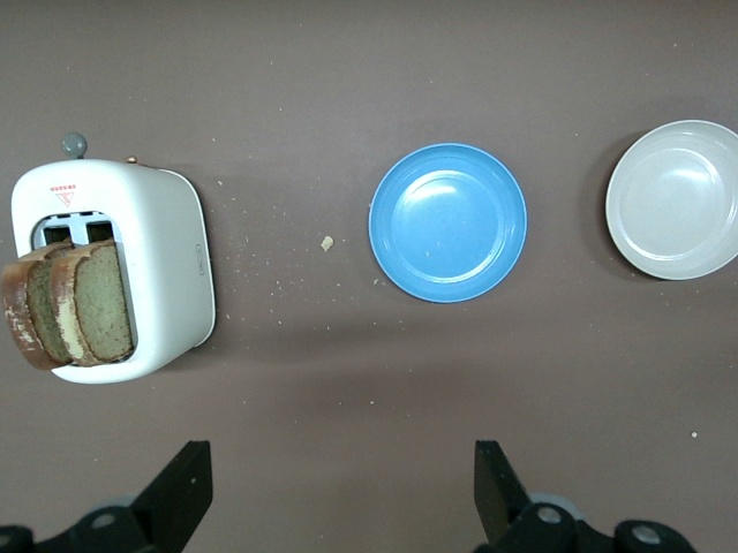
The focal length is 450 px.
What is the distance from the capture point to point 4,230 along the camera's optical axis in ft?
1.919

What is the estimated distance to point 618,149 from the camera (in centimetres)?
57.4

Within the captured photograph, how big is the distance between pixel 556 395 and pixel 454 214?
0.289m

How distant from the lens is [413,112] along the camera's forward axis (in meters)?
0.567

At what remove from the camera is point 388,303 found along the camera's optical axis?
60.0 cm

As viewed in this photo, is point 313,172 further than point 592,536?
Yes

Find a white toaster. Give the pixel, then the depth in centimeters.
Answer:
(174,265), 47.8 centimeters

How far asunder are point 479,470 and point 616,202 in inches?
20.90

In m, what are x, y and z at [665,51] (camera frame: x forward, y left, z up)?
(0.558, -0.369, 0.290)

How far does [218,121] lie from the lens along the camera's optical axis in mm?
567

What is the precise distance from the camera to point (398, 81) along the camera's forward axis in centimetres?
56.2

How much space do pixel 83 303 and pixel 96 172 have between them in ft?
0.428

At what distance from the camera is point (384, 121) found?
568 mm

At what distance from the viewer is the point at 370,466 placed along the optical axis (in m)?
0.631

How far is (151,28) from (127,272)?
1.087 feet

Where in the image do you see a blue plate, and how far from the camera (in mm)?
(449,222), 577 mm

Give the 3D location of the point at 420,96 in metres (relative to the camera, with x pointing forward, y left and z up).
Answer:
(0.564, -0.060, 0.235)

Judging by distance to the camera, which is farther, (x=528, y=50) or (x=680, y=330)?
(x=680, y=330)

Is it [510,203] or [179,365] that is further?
[179,365]
